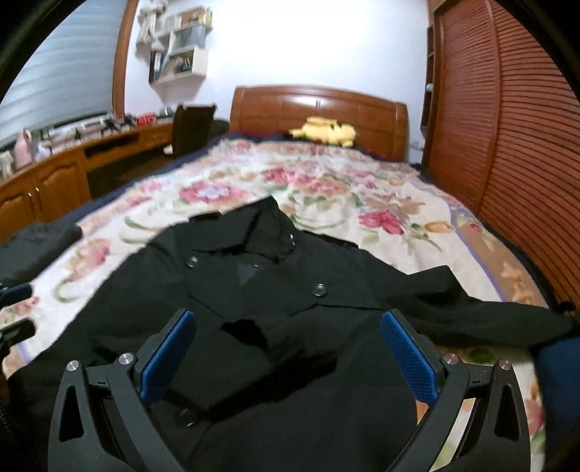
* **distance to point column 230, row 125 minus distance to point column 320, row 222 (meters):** 1.089
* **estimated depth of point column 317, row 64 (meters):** 1.373
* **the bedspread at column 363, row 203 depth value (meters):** 0.664
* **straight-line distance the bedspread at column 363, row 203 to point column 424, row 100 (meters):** 1.428
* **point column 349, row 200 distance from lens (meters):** 0.687
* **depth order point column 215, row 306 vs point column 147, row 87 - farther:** point column 147, row 87
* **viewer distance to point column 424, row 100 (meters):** 1.282
